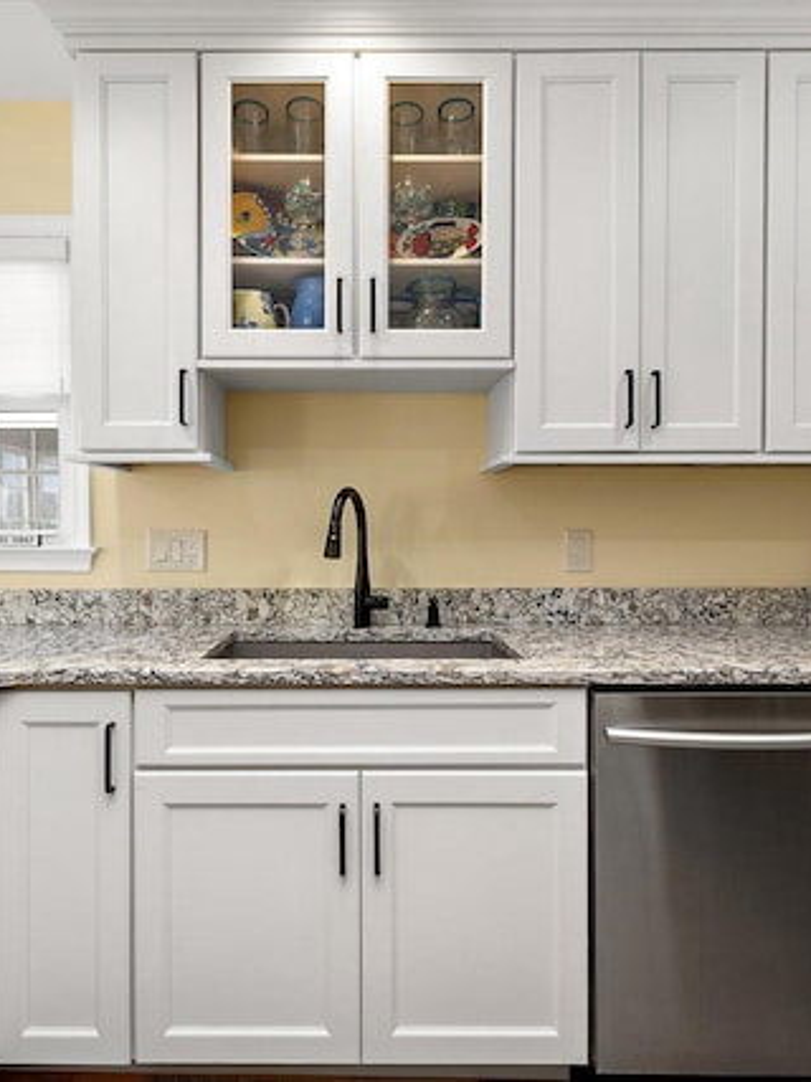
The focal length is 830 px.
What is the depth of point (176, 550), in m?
2.373
